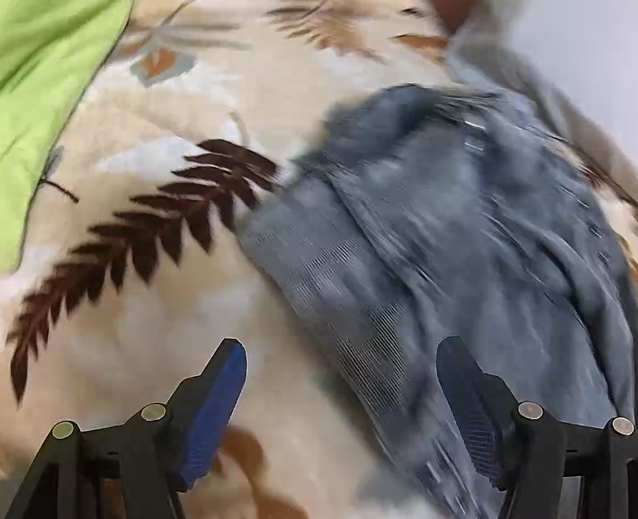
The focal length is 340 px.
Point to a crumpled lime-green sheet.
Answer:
[1, 83]

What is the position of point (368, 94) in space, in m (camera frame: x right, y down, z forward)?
(0.048, -0.163, 0.310)

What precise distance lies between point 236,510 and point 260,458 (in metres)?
0.037

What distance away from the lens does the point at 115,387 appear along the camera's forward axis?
16.1 cm

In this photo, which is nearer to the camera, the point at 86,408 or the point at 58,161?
the point at 86,408

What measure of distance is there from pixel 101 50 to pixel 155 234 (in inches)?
7.59

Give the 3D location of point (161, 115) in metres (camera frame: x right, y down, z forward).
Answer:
(-0.127, -0.113, 0.237)

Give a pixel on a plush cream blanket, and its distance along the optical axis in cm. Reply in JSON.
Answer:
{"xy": [157, 218], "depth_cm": 20.6}

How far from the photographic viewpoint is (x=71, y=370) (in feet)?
0.513

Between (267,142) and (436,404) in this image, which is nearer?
(436,404)

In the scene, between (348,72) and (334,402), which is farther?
(348,72)

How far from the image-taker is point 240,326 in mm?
197

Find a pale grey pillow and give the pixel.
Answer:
(609, 56)

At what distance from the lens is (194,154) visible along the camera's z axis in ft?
0.761

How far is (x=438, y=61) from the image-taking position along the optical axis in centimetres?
37.8

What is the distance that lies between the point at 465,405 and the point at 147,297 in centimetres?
17.6

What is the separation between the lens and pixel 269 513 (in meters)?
0.157

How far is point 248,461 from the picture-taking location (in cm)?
16.7

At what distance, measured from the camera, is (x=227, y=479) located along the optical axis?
0.524ft

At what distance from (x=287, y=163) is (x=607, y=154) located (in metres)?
0.463
